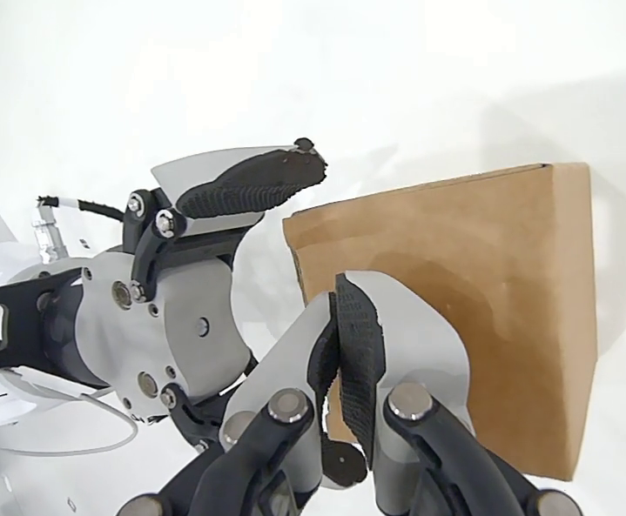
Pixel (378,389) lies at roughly 8.5 centimeters from the camera.
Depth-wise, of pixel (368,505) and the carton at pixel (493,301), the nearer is the carton at pixel (493,301).
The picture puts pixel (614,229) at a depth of 14.2 centimeters.
